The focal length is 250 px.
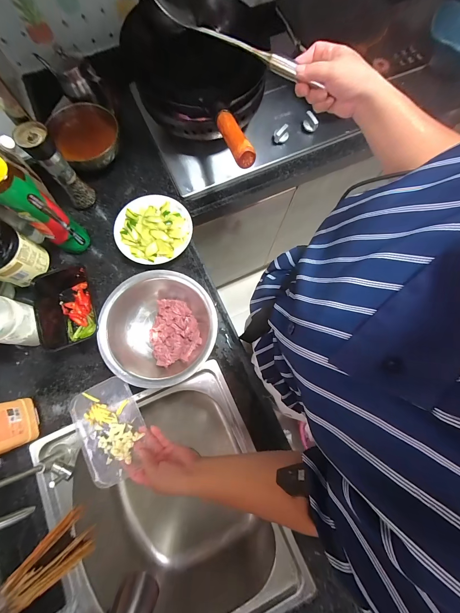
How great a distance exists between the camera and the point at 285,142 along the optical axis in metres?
0.654

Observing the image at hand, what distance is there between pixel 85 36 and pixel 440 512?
3.560 ft

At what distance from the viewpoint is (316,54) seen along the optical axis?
0.368m

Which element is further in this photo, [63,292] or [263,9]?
[263,9]

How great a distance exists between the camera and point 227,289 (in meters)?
1.327

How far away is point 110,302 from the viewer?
18.98 inches

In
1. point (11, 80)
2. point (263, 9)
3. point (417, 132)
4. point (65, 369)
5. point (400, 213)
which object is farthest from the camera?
point (263, 9)

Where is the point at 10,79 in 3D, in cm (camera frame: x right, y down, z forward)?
(-54.1, -55.9, 60.3)

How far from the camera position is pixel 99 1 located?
59.9 centimetres

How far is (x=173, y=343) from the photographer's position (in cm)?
50.8

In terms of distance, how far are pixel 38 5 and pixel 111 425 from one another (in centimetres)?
95.6

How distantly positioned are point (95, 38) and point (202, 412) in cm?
105.6

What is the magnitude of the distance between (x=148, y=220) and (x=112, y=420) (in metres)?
0.432

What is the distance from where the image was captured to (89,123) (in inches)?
24.14

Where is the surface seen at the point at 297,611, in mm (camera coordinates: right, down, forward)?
(120, 542, 436)

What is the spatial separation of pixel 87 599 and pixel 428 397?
2.247ft

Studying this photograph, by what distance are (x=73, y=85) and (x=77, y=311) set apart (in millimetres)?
542

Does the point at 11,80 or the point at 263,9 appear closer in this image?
the point at 11,80

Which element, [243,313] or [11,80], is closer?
[11,80]

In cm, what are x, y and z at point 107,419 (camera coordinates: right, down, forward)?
(-22.5, 20.8, 44.9)

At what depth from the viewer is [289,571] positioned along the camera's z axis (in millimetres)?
470

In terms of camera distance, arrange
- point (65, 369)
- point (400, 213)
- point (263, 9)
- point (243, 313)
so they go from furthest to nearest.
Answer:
point (243, 313)
point (263, 9)
point (65, 369)
point (400, 213)

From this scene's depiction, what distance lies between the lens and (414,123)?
353 mm
